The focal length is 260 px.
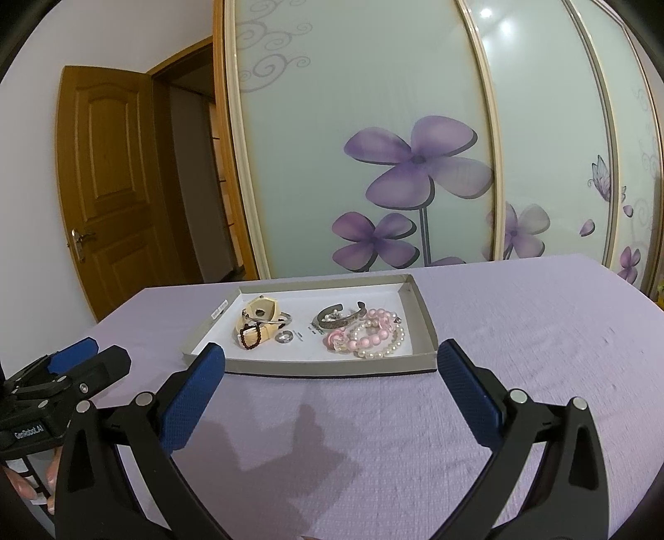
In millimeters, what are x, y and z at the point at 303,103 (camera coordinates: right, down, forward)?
(-83, -504, 655)

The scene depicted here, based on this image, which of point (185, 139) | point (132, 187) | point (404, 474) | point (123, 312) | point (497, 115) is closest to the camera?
point (404, 474)

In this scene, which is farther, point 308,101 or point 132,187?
point 132,187

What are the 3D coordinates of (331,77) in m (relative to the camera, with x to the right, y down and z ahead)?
(0.000, -0.578, 0.615)

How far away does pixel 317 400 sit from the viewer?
0.222m

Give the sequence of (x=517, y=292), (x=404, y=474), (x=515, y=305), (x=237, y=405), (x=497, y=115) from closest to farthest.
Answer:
(x=404, y=474), (x=237, y=405), (x=515, y=305), (x=517, y=292), (x=497, y=115)

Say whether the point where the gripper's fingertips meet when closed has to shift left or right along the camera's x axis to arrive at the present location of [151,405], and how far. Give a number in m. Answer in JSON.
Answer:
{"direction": "left", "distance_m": 0.058}

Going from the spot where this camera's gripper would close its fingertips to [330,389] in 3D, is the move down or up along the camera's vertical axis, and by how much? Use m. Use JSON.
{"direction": "down", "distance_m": 0.081}

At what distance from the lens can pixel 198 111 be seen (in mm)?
1937

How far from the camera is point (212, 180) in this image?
2290 mm

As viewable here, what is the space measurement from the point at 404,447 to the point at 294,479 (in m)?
0.088

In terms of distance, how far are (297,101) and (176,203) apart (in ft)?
4.690

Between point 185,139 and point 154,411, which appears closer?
point 154,411

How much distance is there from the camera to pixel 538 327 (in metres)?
0.246

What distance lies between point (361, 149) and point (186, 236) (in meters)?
1.605

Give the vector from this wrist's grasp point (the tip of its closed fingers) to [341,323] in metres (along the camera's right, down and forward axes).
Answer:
(0.012, 0.029, 0.181)

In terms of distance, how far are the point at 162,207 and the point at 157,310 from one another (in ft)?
4.586

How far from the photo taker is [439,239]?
773 millimetres

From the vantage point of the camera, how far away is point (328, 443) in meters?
0.174

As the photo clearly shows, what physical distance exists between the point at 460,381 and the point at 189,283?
6.591 feet

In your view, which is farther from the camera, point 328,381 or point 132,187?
point 132,187

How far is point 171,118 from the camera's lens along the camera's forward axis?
57.27 inches

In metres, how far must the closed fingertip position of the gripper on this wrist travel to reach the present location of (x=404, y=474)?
0.125

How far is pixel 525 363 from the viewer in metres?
0.203

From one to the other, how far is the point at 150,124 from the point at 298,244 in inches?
60.51

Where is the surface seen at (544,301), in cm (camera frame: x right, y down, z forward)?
(32.5, 4.9, 28.8)

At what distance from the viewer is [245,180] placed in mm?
752
